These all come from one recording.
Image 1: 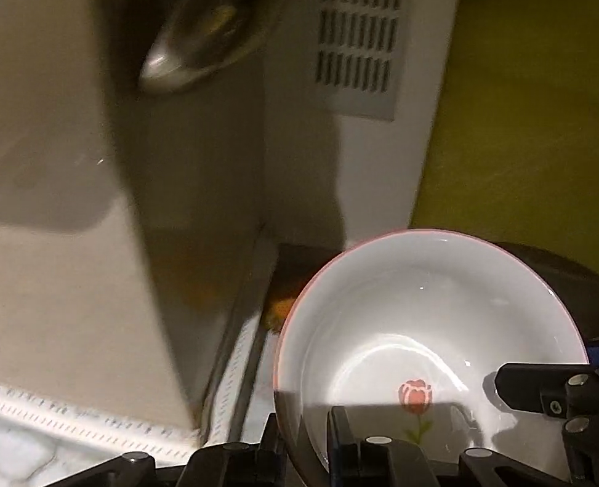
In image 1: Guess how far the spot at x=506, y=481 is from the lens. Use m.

Approximately 0.075 m.

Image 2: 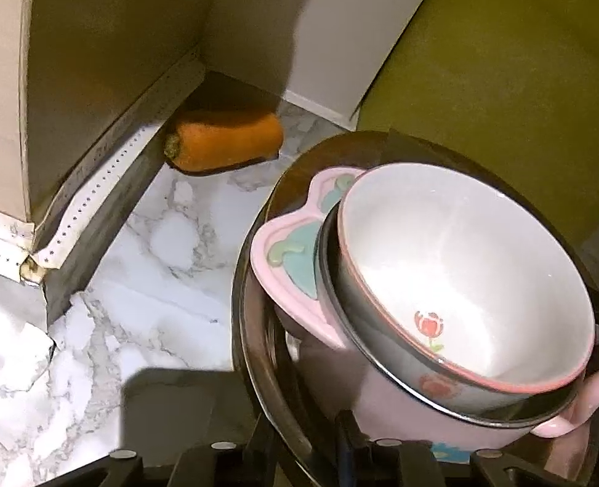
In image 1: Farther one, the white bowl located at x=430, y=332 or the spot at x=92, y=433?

The spot at x=92, y=433.

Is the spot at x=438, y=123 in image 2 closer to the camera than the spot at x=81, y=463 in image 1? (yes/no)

No.

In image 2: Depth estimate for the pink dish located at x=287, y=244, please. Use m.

Approximately 0.170 m.

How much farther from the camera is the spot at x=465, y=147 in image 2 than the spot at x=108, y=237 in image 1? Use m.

0.283 m.

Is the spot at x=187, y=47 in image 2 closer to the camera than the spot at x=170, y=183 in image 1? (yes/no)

No.

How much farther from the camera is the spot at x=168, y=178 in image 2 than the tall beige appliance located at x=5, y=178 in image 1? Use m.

0.192 m.

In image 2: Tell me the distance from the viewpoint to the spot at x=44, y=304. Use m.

Approximately 0.222 m.

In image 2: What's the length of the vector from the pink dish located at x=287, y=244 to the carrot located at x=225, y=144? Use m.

Approximately 0.207 m.

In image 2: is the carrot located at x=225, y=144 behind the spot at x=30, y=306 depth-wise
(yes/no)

Yes.

